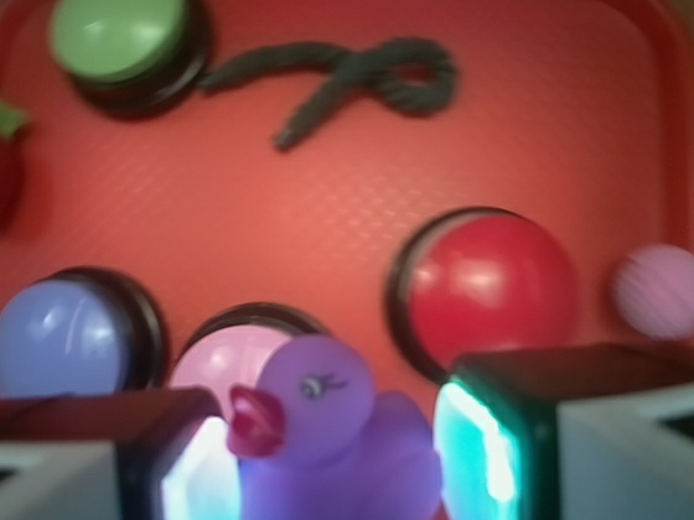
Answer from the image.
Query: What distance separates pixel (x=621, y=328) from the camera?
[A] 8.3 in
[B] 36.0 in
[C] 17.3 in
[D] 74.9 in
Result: [A]
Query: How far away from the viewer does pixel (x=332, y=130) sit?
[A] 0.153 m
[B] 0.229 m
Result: [B]
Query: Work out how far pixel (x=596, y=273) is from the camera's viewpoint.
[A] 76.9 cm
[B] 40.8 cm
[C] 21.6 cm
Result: [C]
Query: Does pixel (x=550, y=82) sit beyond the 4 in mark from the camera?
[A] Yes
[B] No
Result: [A]
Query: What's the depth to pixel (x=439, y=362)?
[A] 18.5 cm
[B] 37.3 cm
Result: [A]
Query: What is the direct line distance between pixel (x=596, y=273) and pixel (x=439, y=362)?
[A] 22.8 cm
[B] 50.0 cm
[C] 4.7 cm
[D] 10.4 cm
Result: [D]
